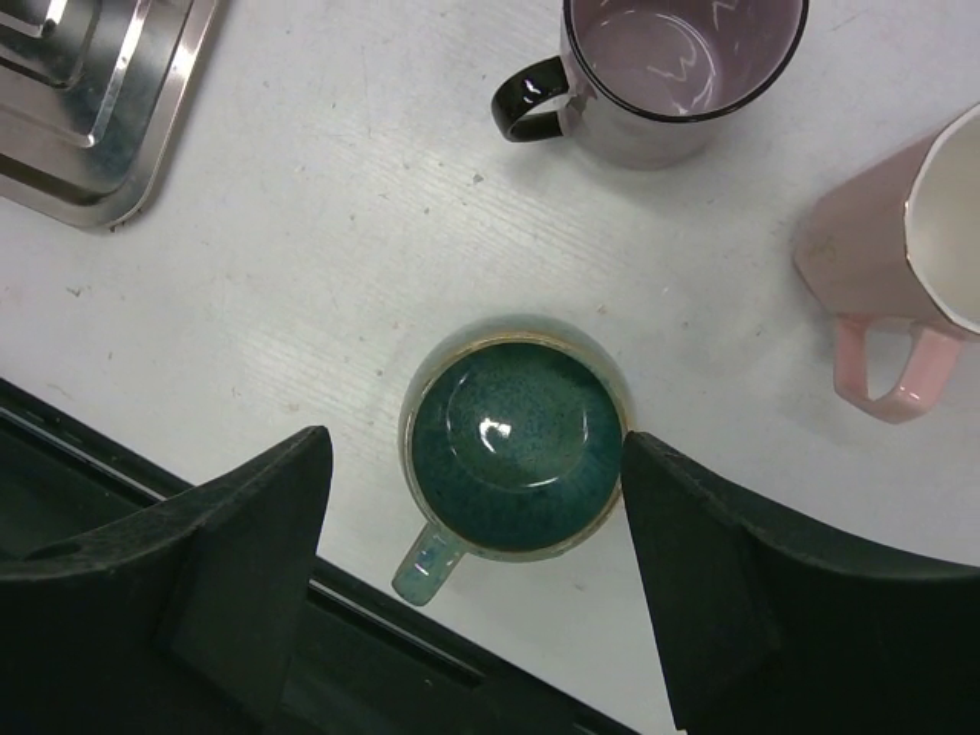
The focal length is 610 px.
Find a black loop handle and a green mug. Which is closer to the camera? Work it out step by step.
Black loop handle: at (536, 84), depth ≈ 23.3 cm
Green mug: at (515, 414), depth ≈ 31.0 cm
Compare the depths: 23.3 < 31.0
Closer: black loop handle
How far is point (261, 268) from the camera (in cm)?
32.2
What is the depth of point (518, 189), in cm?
31.1
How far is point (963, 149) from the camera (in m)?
0.22
